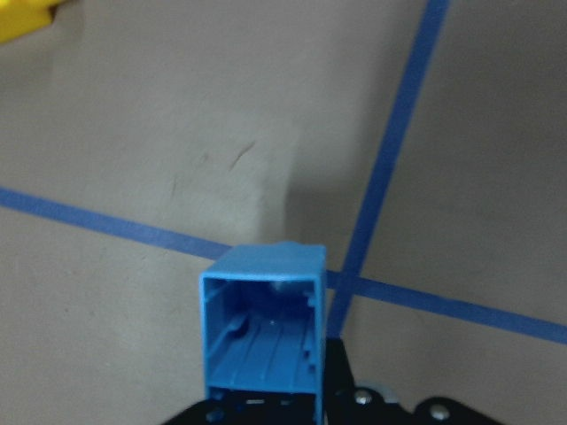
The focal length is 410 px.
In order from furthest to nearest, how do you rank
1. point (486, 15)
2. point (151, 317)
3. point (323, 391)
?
point (151, 317)
point (486, 15)
point (323, 391)

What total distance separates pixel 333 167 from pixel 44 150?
156 millimetres

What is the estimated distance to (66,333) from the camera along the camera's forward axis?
0.235 meters

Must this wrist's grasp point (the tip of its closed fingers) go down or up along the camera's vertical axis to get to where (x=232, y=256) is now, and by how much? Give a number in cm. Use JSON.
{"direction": "up", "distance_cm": 4.1}

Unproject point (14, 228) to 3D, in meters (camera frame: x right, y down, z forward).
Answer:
(-0.151, 0.008, 0.228)

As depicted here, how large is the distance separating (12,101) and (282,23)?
150 millimetres

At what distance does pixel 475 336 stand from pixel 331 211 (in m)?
0.100

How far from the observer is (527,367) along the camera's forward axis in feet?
0.712

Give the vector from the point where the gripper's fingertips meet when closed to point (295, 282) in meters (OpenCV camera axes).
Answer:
(-0.008, -0.027, 0.023)

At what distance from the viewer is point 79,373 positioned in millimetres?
238

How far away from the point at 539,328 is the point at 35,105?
11.45 inches

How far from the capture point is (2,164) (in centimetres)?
22.4

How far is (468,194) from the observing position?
0.207 m

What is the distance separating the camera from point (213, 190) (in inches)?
8.64

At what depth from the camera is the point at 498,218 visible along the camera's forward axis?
20.8 centimetres

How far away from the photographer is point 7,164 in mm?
224

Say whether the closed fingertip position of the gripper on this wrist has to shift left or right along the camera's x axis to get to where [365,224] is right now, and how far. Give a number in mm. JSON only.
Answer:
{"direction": "right", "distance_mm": 29}

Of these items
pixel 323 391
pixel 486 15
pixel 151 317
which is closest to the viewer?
pixel 323 391

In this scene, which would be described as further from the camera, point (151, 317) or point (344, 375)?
point (151, 317)

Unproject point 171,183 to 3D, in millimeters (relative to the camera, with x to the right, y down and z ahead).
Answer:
(-61, -16, 220)

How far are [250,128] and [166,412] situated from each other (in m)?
0.169

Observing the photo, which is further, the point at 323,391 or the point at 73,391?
the point at 73,391

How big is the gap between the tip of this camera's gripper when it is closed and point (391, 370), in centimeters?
8.1

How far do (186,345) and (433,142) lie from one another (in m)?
0.172

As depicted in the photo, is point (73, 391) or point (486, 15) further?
point (73, 391)

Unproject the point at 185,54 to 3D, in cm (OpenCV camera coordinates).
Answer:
(-5.1, -8.2, 21.1)

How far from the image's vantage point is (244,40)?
0.208 m
